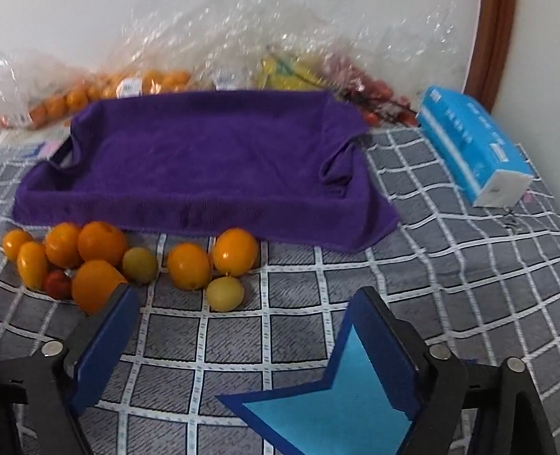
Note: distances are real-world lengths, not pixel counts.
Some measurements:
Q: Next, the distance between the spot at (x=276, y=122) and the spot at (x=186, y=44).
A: About 0.200 m.
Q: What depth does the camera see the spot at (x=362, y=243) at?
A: The depth is 0.238 m.
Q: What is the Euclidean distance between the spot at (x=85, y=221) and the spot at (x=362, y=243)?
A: Close to 0.240 m.
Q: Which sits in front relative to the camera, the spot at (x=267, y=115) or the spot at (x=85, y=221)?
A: The nearer one is the spot at (x=85, y=221).
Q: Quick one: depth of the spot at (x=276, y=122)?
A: About 0.358 m.
